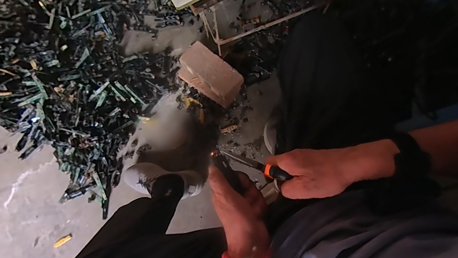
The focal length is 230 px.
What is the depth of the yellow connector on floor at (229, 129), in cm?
81.4
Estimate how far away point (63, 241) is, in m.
0.781
